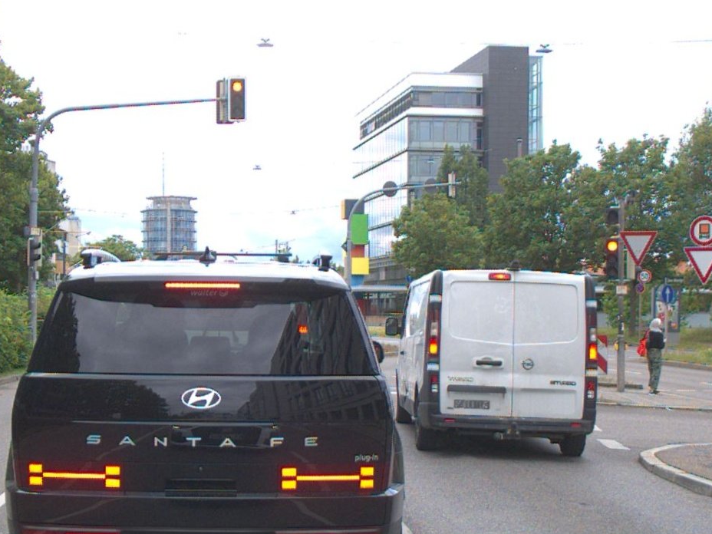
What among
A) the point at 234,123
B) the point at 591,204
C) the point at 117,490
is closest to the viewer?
the point at 117,490

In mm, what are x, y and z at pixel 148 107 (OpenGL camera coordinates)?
(-4812, 3541, -28507)

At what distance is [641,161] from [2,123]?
103 feet

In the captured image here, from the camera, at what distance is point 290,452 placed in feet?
17.0

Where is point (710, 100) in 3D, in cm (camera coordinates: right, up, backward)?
(1830, 824, -6649)

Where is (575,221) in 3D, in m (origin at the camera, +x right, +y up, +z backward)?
(10.59, 2.08, -61.29)

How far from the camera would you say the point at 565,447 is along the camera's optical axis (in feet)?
45.8

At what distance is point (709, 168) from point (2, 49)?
38.2 m

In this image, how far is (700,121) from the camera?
63.8 meters

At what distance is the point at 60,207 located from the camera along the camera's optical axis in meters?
78.7

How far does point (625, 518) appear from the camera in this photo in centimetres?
938

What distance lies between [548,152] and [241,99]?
42.9m

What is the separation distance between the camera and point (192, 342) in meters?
7.08

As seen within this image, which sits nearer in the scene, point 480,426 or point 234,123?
point 480,426

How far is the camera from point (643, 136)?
207 ft

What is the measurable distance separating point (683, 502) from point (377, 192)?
3858 cm

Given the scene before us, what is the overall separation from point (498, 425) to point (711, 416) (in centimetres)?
1116

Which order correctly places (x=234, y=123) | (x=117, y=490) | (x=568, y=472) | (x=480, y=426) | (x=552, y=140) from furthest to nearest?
(x=552, y=140)
(x=234, y=123)
(x=480, y=426)
(x=568, y=472)
(x=117, y=490)

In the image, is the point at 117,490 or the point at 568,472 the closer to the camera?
the point at 117,490

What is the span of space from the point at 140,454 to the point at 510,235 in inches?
2534

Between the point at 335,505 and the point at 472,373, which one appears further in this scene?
the point at 472,373

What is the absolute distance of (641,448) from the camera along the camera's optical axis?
49.8 ft

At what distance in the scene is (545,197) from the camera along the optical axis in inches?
2588
